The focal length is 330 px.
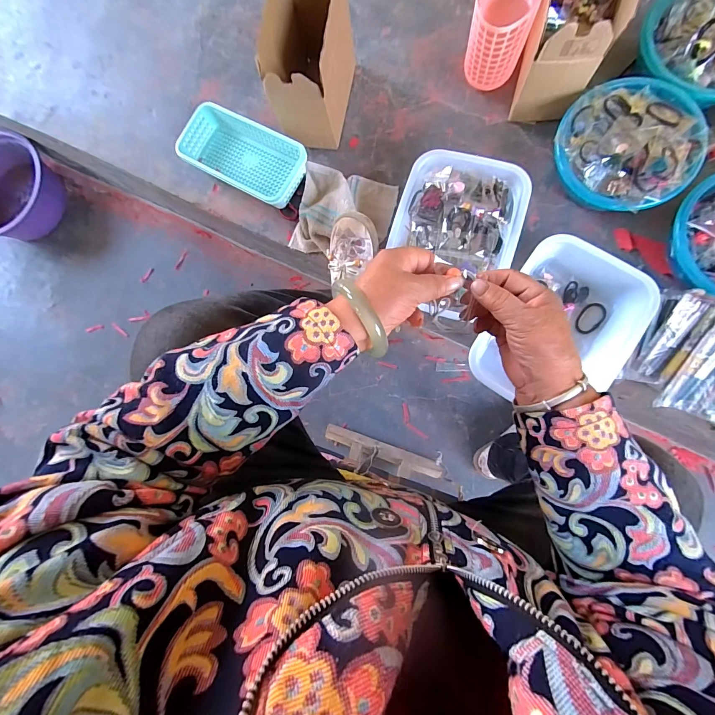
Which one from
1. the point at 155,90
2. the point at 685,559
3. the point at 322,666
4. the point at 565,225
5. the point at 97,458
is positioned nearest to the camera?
the point at 322,666

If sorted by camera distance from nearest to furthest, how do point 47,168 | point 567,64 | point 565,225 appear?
1. point 567,64
2. point 565,225
3. point 47,168

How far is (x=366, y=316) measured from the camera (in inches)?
10.41

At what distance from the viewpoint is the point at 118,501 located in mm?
206

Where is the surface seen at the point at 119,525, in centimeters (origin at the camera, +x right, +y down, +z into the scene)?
(-13.8, 9.7, 19.4)

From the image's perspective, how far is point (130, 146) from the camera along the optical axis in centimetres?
76.3

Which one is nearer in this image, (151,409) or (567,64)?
(151,409)

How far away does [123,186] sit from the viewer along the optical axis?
0.90 metres

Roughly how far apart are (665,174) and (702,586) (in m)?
0.59

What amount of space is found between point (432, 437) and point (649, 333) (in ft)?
1.53

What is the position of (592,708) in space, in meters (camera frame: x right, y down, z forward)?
(0.083, 0.125, 0.119)

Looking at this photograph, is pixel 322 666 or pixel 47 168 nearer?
pixel 322 666

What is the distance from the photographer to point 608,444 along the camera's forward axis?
0.27 m

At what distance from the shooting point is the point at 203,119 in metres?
0.69

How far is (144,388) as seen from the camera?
0.25 metres

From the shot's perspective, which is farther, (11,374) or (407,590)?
(11,374)

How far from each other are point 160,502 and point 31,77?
1163 mm

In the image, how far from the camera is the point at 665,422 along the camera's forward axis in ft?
2.07

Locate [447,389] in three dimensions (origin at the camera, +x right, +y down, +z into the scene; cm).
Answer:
(22.3, 8.0, 82.8)

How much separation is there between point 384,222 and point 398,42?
1.331 ft

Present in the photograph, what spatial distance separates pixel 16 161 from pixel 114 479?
1.19 metres

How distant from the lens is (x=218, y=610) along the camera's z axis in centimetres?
18.1

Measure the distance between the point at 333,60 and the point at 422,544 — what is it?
28.65 inches
